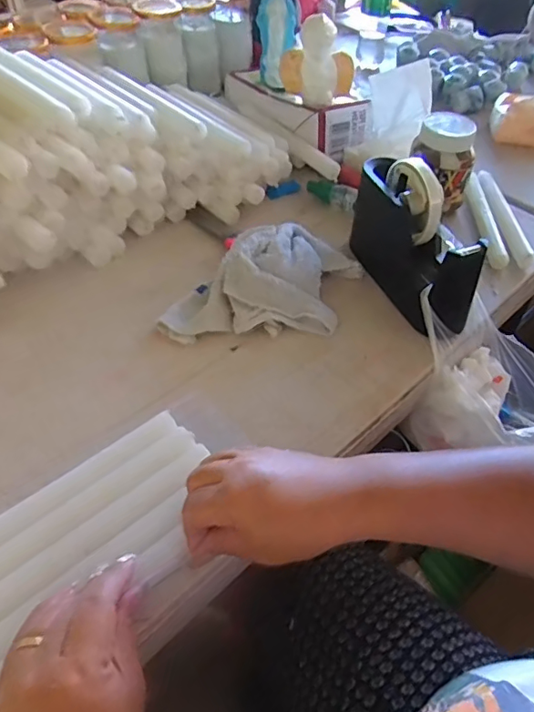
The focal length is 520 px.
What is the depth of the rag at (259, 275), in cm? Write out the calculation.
Endpoints: (157, 326), (337, 316)
Physical size ≈ 18.5 cm
Apparent size = √((337 - 157)² + (326 - 316)²) = 180 px
Distance from the camera = focal length × physical size / apparent size = 520 × 18.5 / 180 = 53.4 cm
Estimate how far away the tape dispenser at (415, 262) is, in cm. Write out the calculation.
Endpoints: (359, 187), (470, 309)
Physical size ≈ 16.9 cm
Apparent size = √((470 - 359)² + (309 - 187)²) = 165 px
Distance from the camera = focal length × physical size / apparent size = 520 × 16.9 / 165 = 53.3 cm
